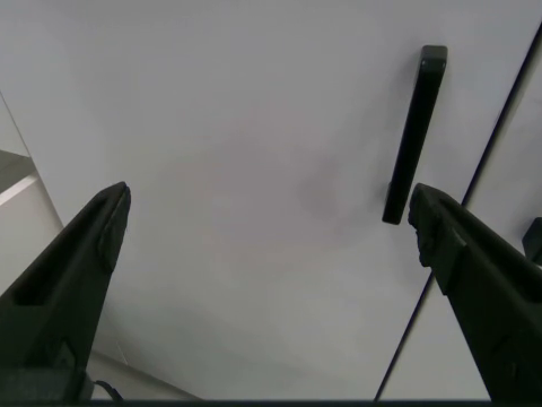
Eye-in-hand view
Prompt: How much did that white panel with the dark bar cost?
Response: I can't tell its price from a photo.

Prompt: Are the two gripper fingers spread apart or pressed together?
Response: Spread apart

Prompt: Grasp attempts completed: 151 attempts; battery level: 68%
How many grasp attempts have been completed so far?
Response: 151 attempts

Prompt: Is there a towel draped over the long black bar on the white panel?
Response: No, nothing is draped over it.

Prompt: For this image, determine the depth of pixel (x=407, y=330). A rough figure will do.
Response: 13 in

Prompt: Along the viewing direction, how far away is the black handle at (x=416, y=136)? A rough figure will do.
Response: 8 in

